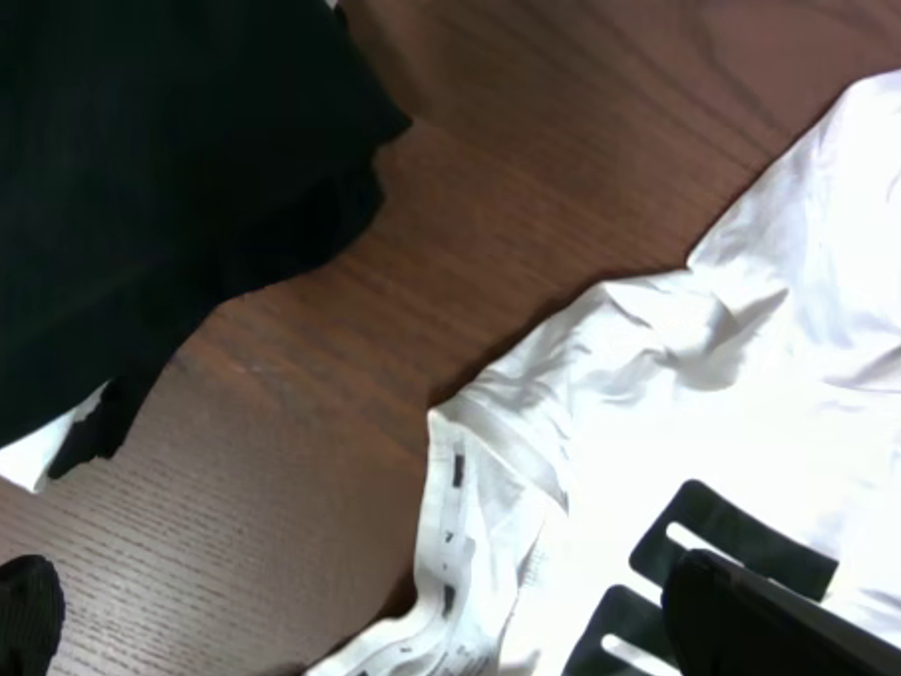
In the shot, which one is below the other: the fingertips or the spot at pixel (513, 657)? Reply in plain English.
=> The spot at pixel (513, 657) appears below the fingertips in the shot.
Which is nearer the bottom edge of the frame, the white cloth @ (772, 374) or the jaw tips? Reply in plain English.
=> The jaw tips are nearer the bottom of the frame than the white cloth @ (772, 374).
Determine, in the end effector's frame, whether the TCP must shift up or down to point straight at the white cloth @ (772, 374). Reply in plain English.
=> It's down in the gripper's frame.
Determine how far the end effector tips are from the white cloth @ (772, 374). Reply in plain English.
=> Distance from the fingertips to the white cloth @ (772, 374): 10.8 in.
